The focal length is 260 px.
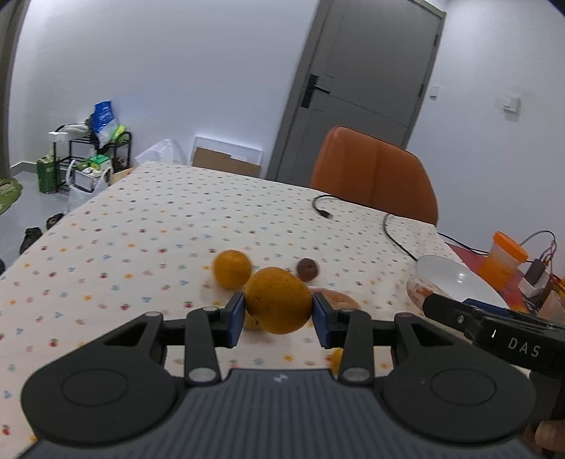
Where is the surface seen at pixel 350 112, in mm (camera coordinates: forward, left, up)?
(1545, -459, 809)

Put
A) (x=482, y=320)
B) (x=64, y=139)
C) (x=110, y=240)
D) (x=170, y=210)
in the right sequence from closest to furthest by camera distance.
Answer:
(x=482, y=320) < (x=110, y=240) < (x=170, y=210) < (x=64, y=139)

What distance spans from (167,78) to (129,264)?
165.3cm

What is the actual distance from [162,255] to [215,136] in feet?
5.01

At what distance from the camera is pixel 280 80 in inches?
56.70

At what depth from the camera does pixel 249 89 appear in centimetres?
146.0

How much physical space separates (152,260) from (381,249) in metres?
0.34

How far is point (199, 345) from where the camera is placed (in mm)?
74

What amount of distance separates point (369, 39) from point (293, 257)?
67.43 inches

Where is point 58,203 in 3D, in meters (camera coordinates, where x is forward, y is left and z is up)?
(1.371, 1.588, 0.232)

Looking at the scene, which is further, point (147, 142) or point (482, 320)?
point (147, 142)

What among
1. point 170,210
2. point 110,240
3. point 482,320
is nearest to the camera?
point 482,320

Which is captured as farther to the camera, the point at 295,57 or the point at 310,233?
the point at 295,57

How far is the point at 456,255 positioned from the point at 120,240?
2.049ft

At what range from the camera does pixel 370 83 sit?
1.44 m

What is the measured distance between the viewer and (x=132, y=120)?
1.48 m

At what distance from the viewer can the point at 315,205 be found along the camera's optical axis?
499 millimetres

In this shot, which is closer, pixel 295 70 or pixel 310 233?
pixel 310 233

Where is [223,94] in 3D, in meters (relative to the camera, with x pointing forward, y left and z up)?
(1.459, 0.361, 0.895)

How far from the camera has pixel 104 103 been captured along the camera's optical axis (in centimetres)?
127.1

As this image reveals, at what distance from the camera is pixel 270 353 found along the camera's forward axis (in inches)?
7.73

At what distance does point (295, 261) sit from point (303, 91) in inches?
58.69

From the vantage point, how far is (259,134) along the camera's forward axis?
63.62 inches
